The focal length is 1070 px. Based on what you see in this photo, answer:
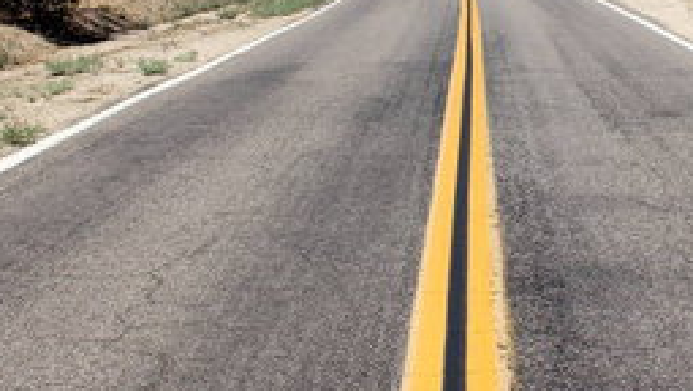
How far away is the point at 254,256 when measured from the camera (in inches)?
229

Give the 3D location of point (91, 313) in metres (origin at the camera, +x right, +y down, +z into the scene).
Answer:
(-1.16, 0.54, 5.09)

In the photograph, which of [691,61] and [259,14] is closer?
[691,61]

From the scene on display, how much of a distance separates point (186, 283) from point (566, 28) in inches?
553

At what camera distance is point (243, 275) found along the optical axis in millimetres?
5514

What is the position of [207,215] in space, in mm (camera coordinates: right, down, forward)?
(-843, 123, 6735)

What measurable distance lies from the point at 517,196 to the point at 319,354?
9.01ft

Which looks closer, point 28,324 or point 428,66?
point 28,324

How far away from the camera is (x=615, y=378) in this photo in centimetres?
402

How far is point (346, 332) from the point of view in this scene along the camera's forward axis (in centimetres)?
463

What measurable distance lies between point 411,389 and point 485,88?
7851mm

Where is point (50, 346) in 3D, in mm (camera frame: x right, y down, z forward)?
(-1239, 634, 4701)

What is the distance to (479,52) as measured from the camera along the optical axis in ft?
48.6

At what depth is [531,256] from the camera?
5.55 metres

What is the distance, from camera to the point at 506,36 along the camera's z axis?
56.0ft

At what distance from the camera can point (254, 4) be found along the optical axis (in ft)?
87.3

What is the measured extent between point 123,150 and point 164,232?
8.69 ft

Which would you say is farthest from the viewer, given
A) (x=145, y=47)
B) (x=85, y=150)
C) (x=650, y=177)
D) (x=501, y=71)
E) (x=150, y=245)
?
(x=145, y=47)

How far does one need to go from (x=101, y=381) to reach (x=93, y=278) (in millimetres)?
1377

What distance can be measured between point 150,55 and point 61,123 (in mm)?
6423

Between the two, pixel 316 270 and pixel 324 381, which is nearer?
pixel 324 381

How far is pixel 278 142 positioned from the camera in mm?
8986

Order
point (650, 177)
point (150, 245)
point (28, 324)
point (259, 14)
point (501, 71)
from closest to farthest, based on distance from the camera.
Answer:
point (28, 324)
point (150, 245)
point (650, 177)
point (501, 71)
point (259, 14)
